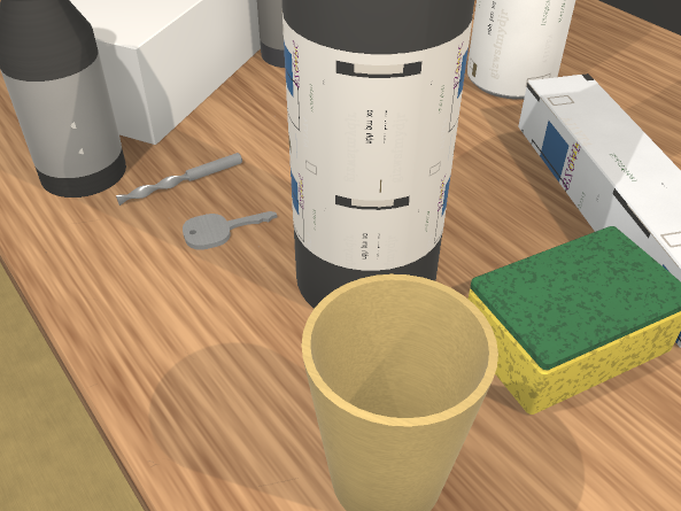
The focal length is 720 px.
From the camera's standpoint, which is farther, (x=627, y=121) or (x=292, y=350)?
(x=627, y=121)

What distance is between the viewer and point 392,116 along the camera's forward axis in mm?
281

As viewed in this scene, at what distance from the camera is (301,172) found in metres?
0.32

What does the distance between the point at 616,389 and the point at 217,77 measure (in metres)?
0.35

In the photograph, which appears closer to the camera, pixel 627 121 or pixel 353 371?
pixel 353 371

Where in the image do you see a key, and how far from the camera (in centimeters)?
(217, 229), 41.4 centimeters

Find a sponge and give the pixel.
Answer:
[579, 316]

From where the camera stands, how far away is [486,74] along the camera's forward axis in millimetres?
518

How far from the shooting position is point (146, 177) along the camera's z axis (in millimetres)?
455

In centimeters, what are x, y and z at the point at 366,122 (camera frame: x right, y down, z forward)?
(1.0, -5.2, 28.2)

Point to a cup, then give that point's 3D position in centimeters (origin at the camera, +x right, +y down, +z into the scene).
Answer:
(395, 373), at (2.3, 4.9, 29.5)

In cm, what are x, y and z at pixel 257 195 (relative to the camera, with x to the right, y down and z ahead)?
(-5.1, -3.7, 44.2)

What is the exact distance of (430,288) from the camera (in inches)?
10.43

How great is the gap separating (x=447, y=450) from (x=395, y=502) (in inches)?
1.47

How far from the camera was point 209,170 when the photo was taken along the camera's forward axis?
0.45 m

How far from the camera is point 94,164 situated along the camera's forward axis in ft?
1.41

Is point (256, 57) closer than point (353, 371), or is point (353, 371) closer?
point (353, 371)

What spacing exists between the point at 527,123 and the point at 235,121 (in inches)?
7.82

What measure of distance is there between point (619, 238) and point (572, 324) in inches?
2.63

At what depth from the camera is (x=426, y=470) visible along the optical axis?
0.25 m
